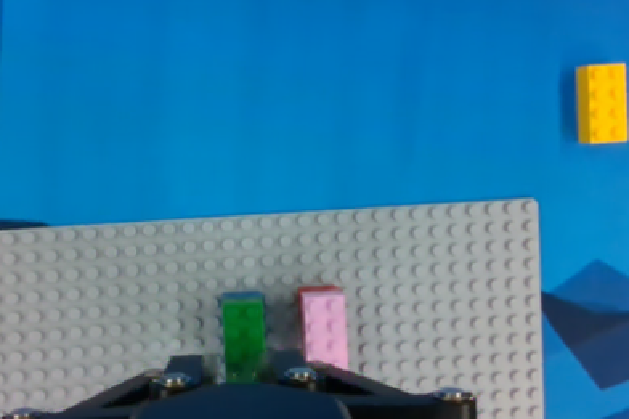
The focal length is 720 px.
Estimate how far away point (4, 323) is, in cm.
29.5
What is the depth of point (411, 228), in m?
0.31
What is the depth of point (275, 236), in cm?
30.1
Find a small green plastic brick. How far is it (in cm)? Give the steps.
Position in the image: (241, 302)
Endpoints: (225, 337), (265, 337)
Size in pixels = 265 - 225 = 40 px
Actual size ≈ 1.6 cm
Depth = focal length × actual size / size in pixels = 720 × 1.6 / 40 = 28.8 cm
